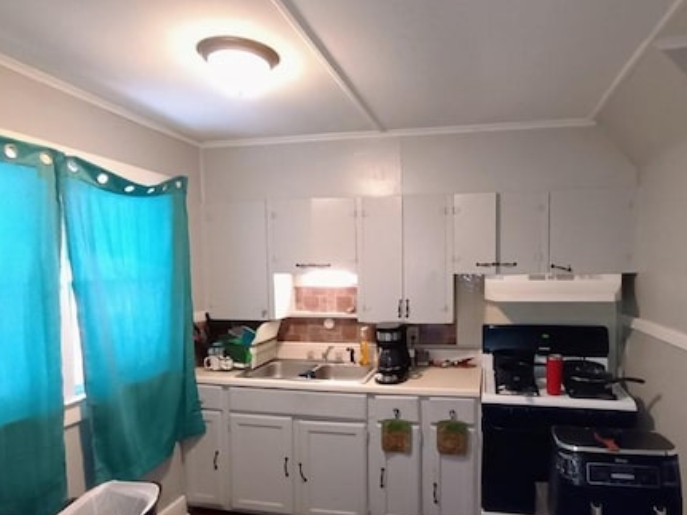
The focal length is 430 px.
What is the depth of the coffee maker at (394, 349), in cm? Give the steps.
Opposite edges: (392, 322), (393, 384)
True span: about 39.6 cm
Apparent span = sqrt((393 - 392)^2 + (384 - 322)^2) = 62 px
Depth = focal length * true span / apparent span = 430 * 39.6 / 62 = 274.6 cm
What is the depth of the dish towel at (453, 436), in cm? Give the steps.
Opposite edges: (453, 420), (453, 456)
True span: about 20.9 cm
Apparent span = 456 - 420 = 36 px
Depth = focal length * true span / apparent span = 430 * 20.9 / 36 = 249.6 cm
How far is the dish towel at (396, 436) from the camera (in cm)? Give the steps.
Opposite edges: (396, 418), (396, 454)
True span: about 21.1 cm
Apparent span = 454 - 418 = 36 px
Depth = focal length * true span / apparent span = 430 * 21.1 / 36 = 252.0 cm
